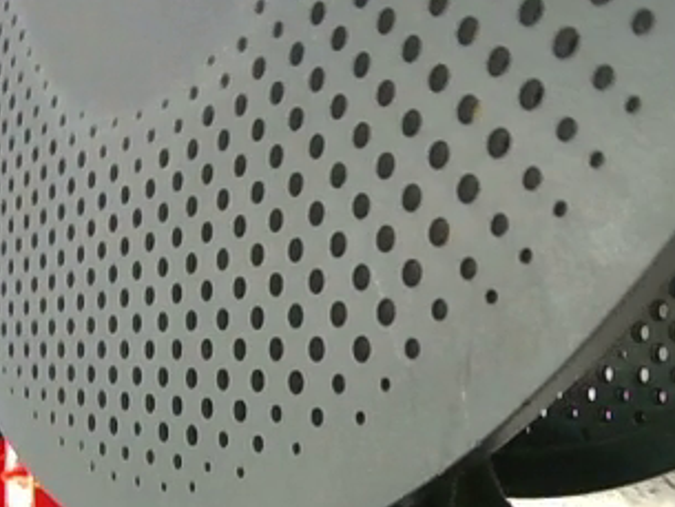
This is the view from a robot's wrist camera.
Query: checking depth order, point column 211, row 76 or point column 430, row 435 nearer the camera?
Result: Point column 430, row 435.
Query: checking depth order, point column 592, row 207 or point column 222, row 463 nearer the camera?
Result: Point column 592, row 207.
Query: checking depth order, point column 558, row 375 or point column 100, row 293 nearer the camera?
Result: Point column 558, row 375.
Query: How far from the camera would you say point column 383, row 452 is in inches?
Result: 3.5 inches.
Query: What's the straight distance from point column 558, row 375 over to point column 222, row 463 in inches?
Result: 2.0 inches.
